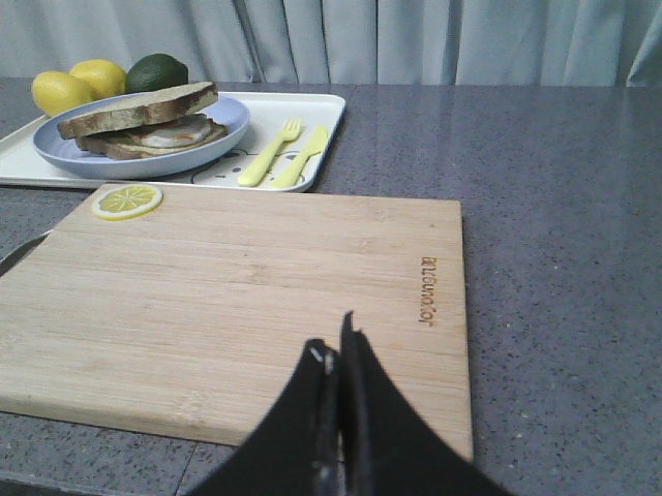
The camera sees the spot at <296, 371> at a depth of 9.6 cm.
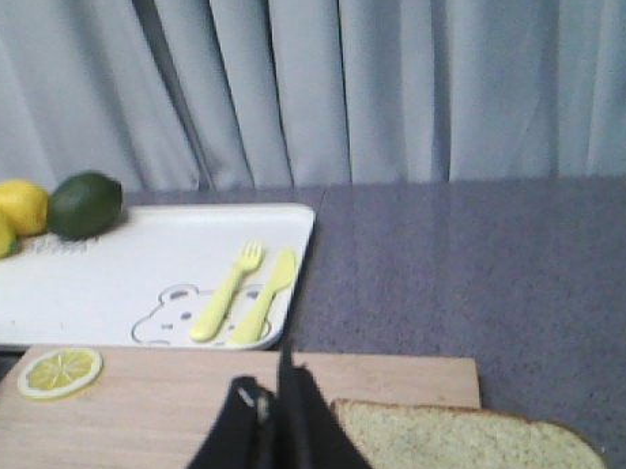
The camera sees the spot at <264, 233> at a depth of 68.6 cm.
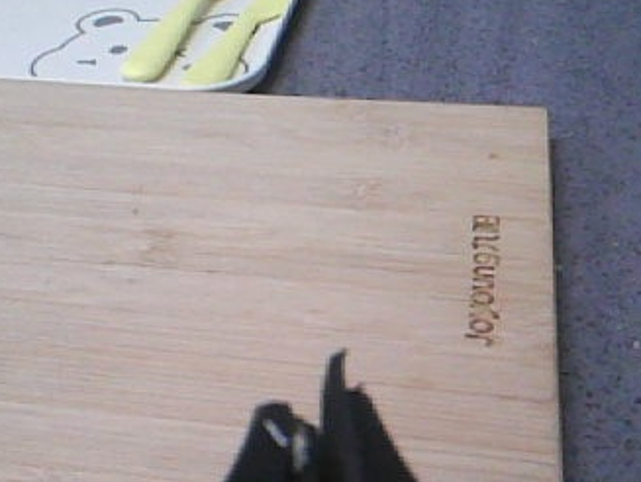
The camera sees the spot at <622, 36> at a depth of 51.7 cm.
